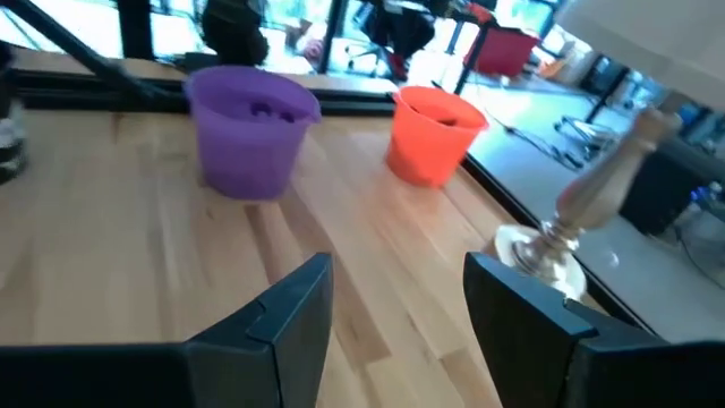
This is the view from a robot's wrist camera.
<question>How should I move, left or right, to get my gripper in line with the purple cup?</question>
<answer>left</answer>
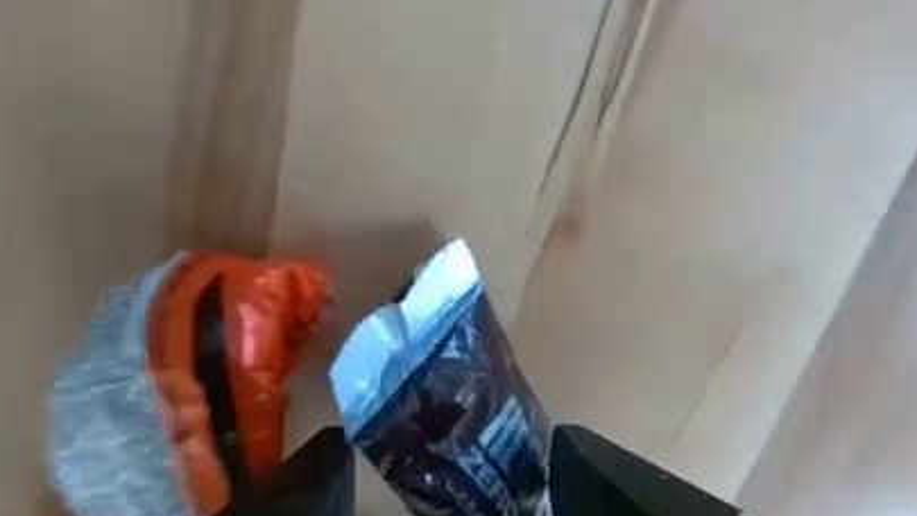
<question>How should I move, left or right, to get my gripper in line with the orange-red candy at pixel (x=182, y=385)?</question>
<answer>left</answer>
